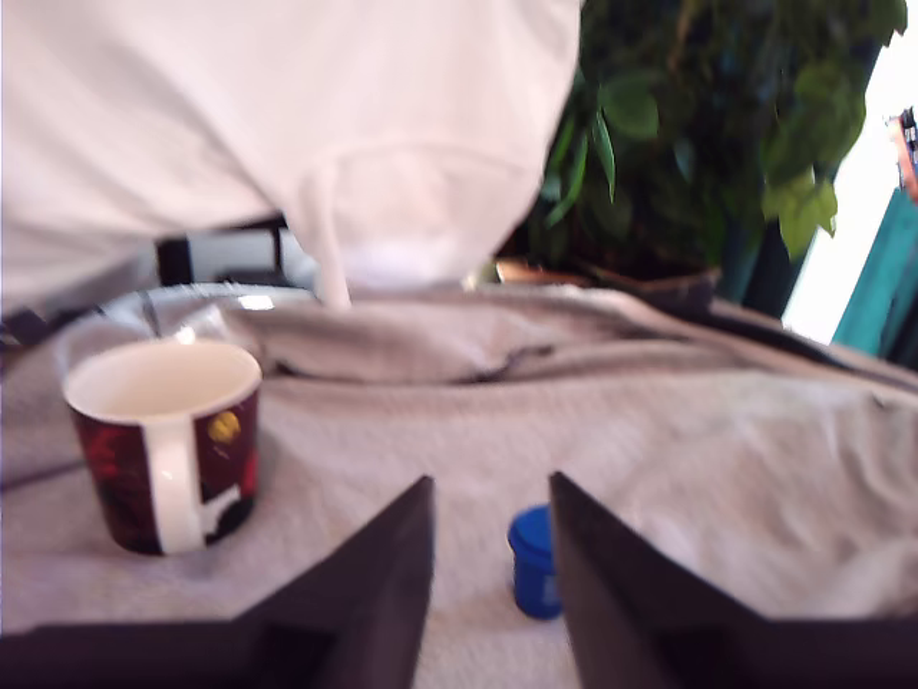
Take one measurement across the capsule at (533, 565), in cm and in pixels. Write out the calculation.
Real size ≈ 4.7 cm
Opposite edges: (527, 509), (540, 619)
Size in pixels = √((540 − 527)² + (619 − 509)²) = 111 px
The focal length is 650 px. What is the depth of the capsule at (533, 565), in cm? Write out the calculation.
Depth = focal length × real size ÷ size in pixels = 650 × 4.7 ÷ 111 = 27.5 cm
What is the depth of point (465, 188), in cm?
47.7
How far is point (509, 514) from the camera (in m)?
0.347
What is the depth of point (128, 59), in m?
0.362
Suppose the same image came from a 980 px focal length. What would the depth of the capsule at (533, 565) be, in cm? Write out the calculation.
Depth = focal length × real size ÷ size in pixels = 980 × 4.7 ÷ 111 = 41.5 cm
